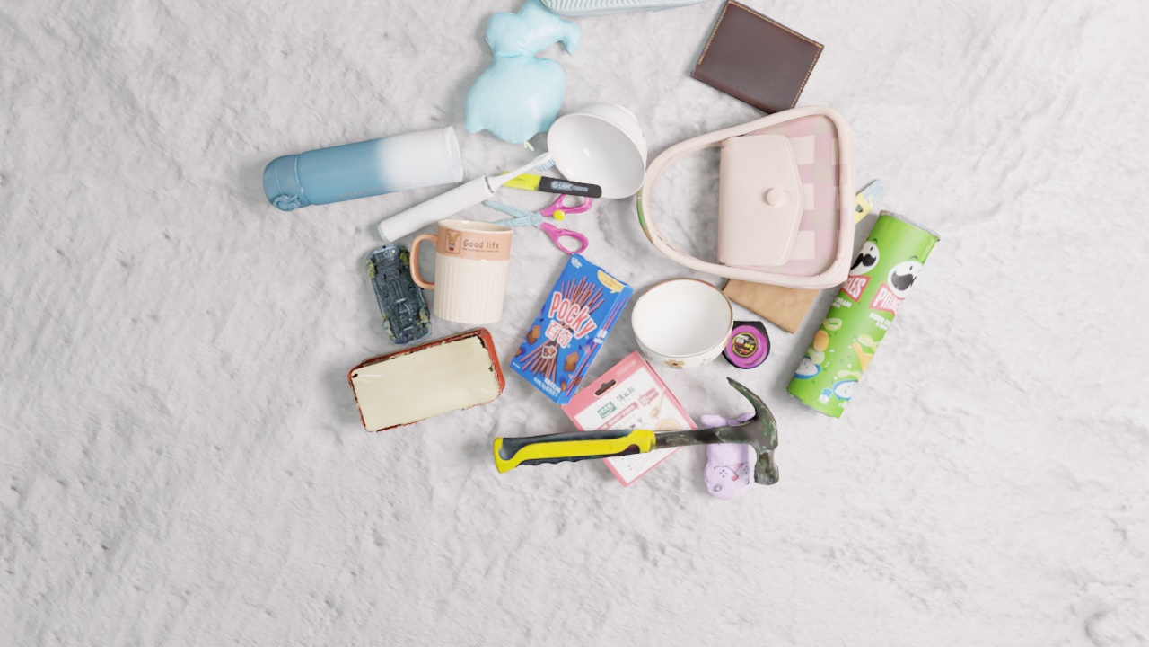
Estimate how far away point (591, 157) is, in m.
0.88
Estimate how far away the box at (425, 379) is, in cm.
96.1
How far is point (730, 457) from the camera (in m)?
0.96
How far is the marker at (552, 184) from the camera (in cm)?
93.8
